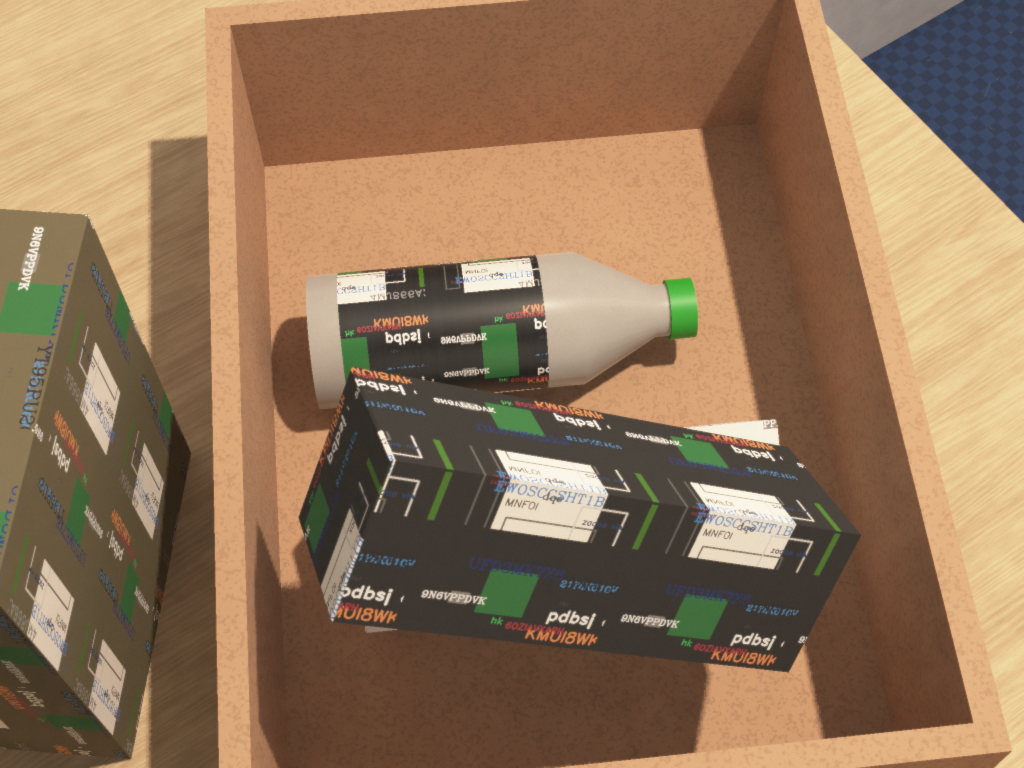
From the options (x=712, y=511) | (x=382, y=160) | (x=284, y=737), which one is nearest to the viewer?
(x=712, y=511)

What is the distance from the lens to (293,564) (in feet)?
2.474

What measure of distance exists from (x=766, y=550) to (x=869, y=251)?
174 millimetres

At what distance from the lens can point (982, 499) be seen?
0.773m

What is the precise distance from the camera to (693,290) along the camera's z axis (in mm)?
769

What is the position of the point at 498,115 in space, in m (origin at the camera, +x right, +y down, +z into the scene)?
(-0.007, -0.145, 0.845)

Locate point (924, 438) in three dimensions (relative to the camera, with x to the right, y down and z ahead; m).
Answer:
(0.173, 0.023, 0.655)

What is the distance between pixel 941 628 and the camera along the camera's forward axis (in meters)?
0.628

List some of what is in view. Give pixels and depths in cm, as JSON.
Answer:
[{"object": "box", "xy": [566, 527], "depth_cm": 55.7}]

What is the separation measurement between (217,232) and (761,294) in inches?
11.47

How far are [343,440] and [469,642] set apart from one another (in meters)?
0.201

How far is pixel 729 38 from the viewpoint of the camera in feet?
2.653

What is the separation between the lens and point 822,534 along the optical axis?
23.46 inches

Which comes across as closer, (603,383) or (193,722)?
(193,722)

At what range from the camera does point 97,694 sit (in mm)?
652

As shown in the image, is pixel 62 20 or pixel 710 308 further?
pixel 62 20

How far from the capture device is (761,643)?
616mm

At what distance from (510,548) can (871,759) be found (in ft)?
0.541
